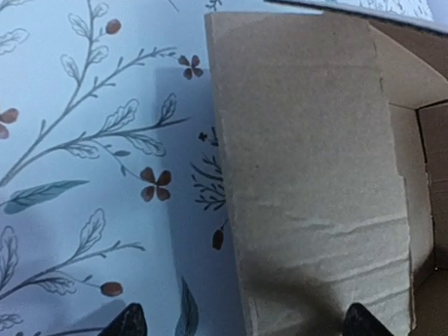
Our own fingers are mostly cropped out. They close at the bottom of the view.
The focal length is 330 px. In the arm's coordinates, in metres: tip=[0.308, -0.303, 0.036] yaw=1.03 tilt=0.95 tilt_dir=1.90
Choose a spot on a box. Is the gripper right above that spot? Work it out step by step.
Box: at (343, 103)
Going straight down, the gripper lands at: (245, 323)
Offset right in the image ≈ 0.028 m
Offset up in the image ≈ 0.073 m
Image right, in the arm's axes = (cos(yaw), sin(yaw)) = (cos(1.03), sin(1.03)) = (0.515, 0.857)
Image up, in the arm's axes = (-sin(yaw), cos(yaw)) = (-0.857, 0.515)
Move = offset right × image right + offset up × image up = 0.028 × (0.515, 0.857) + 0.073 × (-0.857, 0.515) = (-0.048, 0.062) m
Goal = tip + move = (0.308, -0.303) + (-0.048, 0.062) = (0.260, -0.241) m
Length of the move = √((-0.048)² + 0.062²) = 0.078 m
Lined up (within 0.02 m)? 0.078 ≥ 0.02, so no
